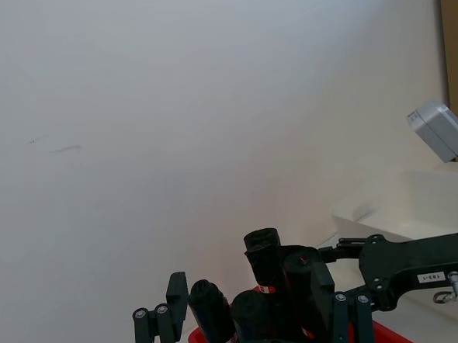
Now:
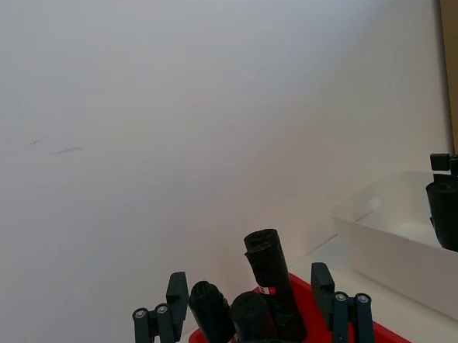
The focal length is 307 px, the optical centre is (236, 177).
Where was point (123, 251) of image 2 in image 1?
[122, 249]
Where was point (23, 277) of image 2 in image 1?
[22, 275]
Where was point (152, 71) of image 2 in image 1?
[152, 69]
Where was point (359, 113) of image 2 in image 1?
[360, 112]
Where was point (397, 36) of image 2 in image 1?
[398, 35]
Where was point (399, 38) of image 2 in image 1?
[400, 37]
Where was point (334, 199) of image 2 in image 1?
[335, 198]
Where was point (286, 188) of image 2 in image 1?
[286, 187]
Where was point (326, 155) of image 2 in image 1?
[327, 154]
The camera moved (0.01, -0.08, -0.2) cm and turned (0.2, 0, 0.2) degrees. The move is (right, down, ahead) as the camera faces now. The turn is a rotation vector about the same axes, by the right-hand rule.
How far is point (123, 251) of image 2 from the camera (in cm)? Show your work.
Same point in image 1: (122, 249)
Lens distortion: small
Corrected for the turn = (122, 249) rotated by (-0.2, 0, -0.2) degrees = (122, 251)
Parallax in x = 122 − 123 = -1 px, too small to triangulate
Depth ≈ 45.6 cm
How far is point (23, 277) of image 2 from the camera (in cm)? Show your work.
Same point in image 1: (22, 275)
Lens distortion: small
Corrected for the turn = (22, 275) rotated by (-0.2, 0, -0.2) degrees = (22, 277)
Parallax in x = 22 − 23 = -1 px, too small to triangulate
Depth ≈ 40.1 cm
